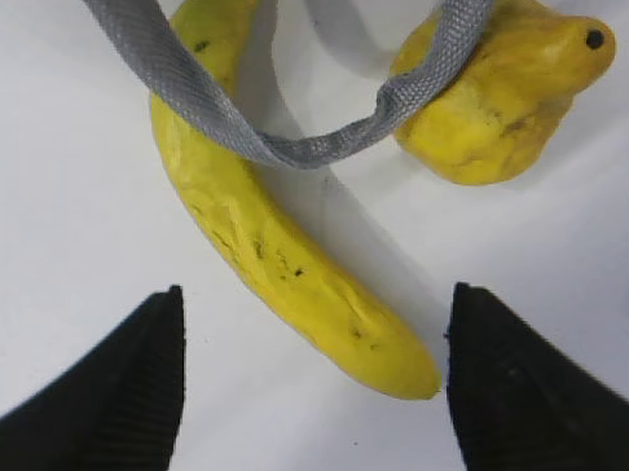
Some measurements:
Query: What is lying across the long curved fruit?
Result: A grey woven strap runs across the upper part of the banana.
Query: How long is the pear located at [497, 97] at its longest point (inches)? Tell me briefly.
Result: Roughly 2.8 in at its longest.
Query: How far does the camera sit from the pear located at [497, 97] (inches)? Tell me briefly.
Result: Approximately 8.6 in.
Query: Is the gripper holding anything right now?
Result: No, nothing is in its grip.
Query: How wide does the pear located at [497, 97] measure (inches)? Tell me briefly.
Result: Best guess: 1.5 in.
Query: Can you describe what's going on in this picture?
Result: A yellow banana and a yellow, pear-like fruit rest on a plain white surface, with a grey fabric strap looping over them. Two dark, blurry gripper fingers show at the bottom corners, open and pointing toward the fruit.
